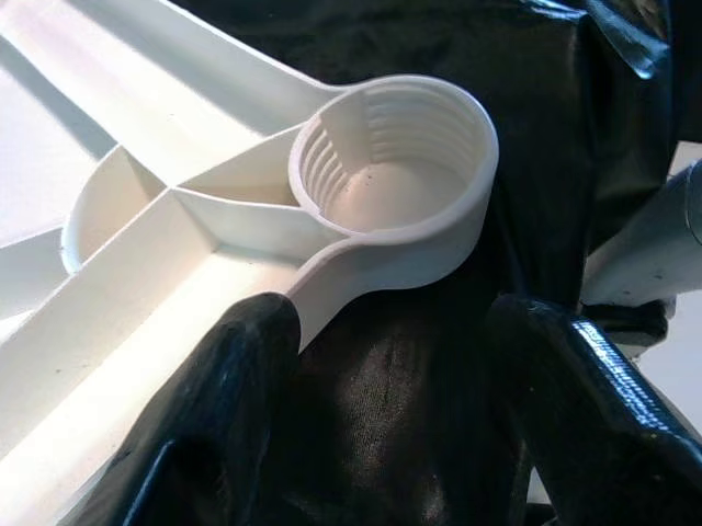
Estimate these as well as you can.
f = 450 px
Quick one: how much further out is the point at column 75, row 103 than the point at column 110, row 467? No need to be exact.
108 millimetres

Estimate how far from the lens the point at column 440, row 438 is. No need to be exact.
107 millimetres

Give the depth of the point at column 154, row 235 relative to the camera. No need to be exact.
131 millimetres

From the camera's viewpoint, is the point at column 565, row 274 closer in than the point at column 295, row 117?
yes

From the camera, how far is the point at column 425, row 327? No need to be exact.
113 millimetres

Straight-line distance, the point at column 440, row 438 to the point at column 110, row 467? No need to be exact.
72 millimetres

